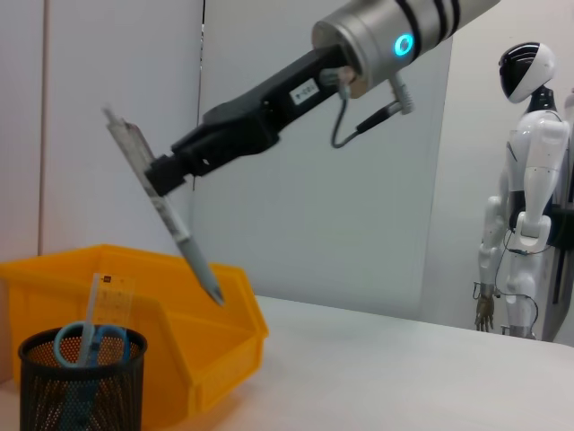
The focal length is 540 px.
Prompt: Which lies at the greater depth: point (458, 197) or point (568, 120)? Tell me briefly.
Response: Point (458, 197) is further.

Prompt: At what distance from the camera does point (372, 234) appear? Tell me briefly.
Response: It's about 87 cm away.

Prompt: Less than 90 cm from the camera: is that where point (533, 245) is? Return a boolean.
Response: false

